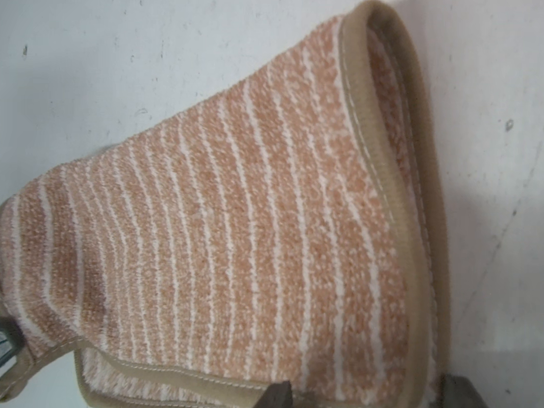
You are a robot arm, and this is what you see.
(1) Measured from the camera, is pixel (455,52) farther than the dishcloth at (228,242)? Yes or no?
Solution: no
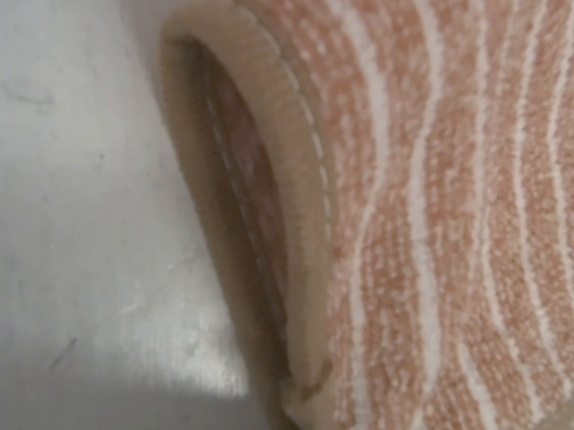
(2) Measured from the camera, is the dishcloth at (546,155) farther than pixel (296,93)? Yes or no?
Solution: yes
